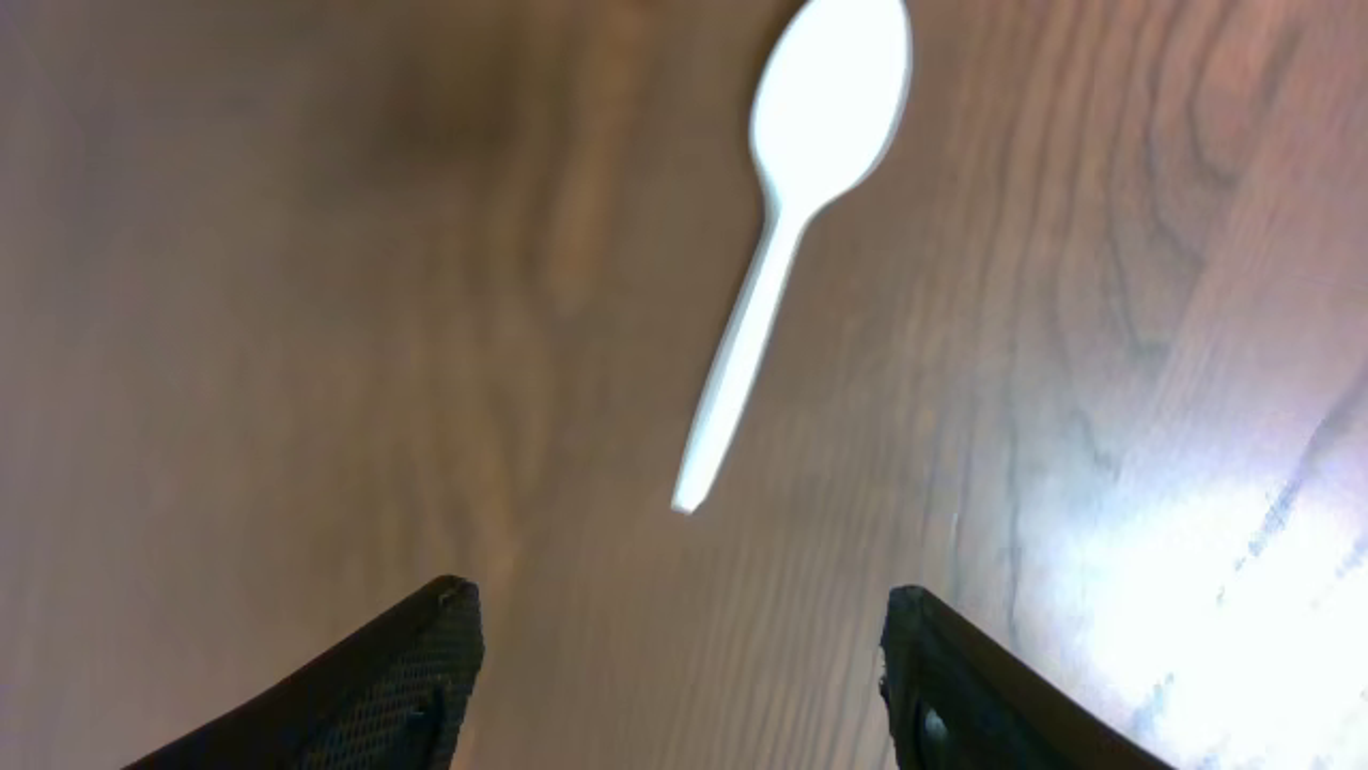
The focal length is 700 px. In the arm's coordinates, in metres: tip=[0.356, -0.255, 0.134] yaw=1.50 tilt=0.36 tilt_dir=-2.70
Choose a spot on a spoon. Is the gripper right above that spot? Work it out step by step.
Spoon: at (838, 71)
Going straight down, the gripper lands at: (755, 437)
Gap right in the picture ≈ 0.024 m
Gap up in the picture ≈ 0.114 m
Picture right, in the arm's axes = (cos(yaw), sin(yaw)) = (cos(1.50), sin(1.50)) = (0.071, 0.997)
Picture up, in the arm's axes = (-sin(yaw), cos(yaw)) = (-0.997, 0.071)
Move = gap right · picture right + gap up · picture up = 0.024 · (0.071, 0.997) + 0.114 · (-0.997, 0.071) = (-0.112, 0.032) m
New position = tip + move = (0.356, -0.255) + (-0.112, 0.032) = (0.244, -0.223) m
Length of the move = √((-0.112)² + 0.032²) = 0.116 m
Lined up (within 0.02 m)? 0.116 ≥ 0.02, so no
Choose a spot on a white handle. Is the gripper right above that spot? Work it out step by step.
White handle: at (762, 291)
Going straight down, the gripper lands at: (755, 437)
Gap right in the picture ≈ 0.002 m
Gap up in the picture ≈ 0.048 m
Picture right, in the arm's axes = (cos(yaw), sin(yaw)) = (cos(1.50), sin(1.50)) = (0.071, 0.997)
Picture up, in the arm's axes = (-sin(yaw), cos(yaw)) = (-0.997, 0.071)
Move = gap right · picture right + gap up · picture up = 0.002 · (0.071, 0.997) + 0.048 · (-0.997, 0.071) = (-0.048, 0.005) m
New position = tip + move = (0.356, -0.255) + (-0.048, 0.005) = (0.308, -0.250) m
Length of the move = √((-0.048)² + 0.005²) = 0.048 m
Lined up (within 0.02 m)? 0.048 ≥ 0.02, so no
